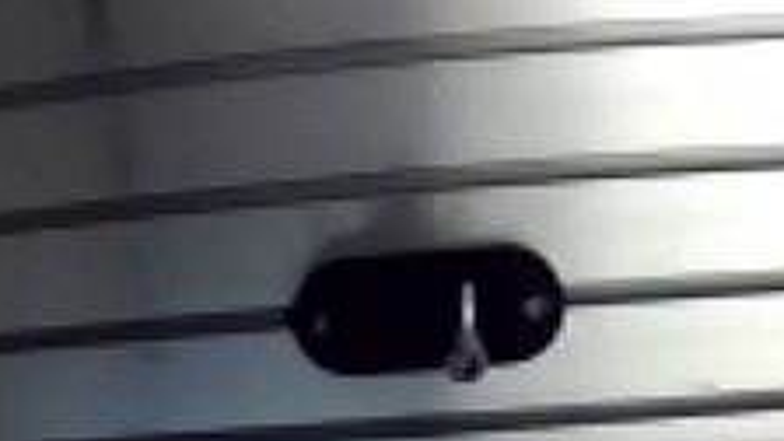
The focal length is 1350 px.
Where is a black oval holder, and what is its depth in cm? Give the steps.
Position in the image: (432, 309)
Edges: (288, 326), (564, 304)
Size in pixels = √((564 − 288)² + (326 − 304)²) = 277 px
Physical size ≈ 10.6 cm
Distance from the camera = focal length × physical size / size in pixels = 1350 × 10.6 / 277 = 51.7 cm
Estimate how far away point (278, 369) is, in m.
0.529
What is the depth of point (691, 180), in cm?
50.6
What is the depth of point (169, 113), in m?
0.490
